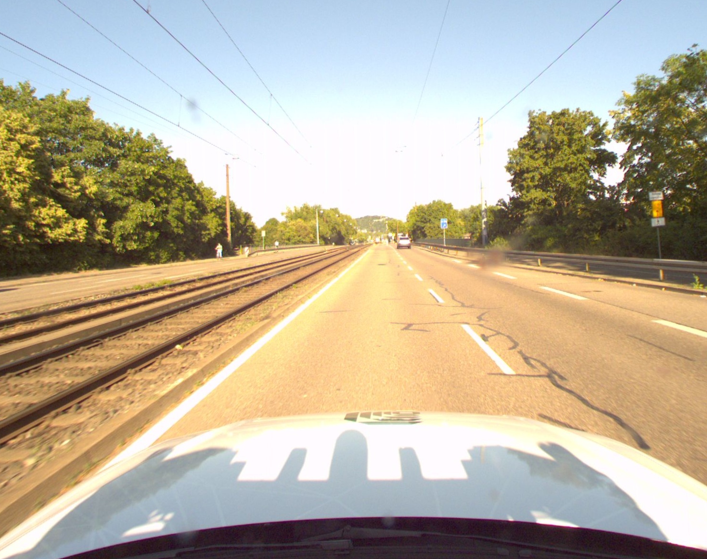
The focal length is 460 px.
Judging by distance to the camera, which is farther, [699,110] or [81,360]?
[699,110]

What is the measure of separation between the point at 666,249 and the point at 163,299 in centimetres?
1845

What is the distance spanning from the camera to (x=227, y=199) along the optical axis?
62.2 m

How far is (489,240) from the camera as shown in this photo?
41.0 m

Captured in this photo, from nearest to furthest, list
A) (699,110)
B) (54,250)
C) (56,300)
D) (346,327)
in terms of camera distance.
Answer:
(346,327) < (56,300) < (699,110) < (54,250)

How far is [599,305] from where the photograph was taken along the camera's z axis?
983cm

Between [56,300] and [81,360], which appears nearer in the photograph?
[81,360]

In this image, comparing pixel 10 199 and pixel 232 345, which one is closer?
pixel 232 345

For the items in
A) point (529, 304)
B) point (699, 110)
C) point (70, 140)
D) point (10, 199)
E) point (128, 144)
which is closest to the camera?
point (529, 304)

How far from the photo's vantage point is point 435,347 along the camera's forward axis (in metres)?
6.55

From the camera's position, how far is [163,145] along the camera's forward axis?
44.3 meters

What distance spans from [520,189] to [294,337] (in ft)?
97.3

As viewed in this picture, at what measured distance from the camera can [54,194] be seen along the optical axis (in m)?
31.9

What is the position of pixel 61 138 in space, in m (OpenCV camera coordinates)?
(-22.17, -10.67, 35.67)

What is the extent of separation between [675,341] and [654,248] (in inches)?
572

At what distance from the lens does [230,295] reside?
13723 mm

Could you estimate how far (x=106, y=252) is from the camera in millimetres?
36870

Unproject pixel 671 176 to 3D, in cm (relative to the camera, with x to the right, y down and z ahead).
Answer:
(1547, -496, 2132)

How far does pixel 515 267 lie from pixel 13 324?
19.5 m

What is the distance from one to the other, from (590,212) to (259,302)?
1946 centimetres

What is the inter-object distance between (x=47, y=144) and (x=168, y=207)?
35.9 feet

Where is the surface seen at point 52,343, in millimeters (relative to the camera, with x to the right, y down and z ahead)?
(-4643, 952, 7558)

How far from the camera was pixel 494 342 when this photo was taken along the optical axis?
6640 millimetres
